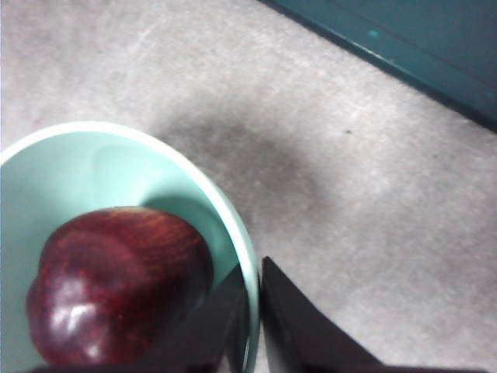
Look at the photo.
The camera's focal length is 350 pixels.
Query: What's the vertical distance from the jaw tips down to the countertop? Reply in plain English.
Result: To bring its tips level with the countertop, the hand must descend 1.2 in.
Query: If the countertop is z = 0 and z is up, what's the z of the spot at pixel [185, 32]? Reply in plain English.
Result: Relative to the countertop, the height of the spot at pixel [185, 32] is 0.0 in.
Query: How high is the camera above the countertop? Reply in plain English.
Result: The lens's height over the countertop is 5.9 in.
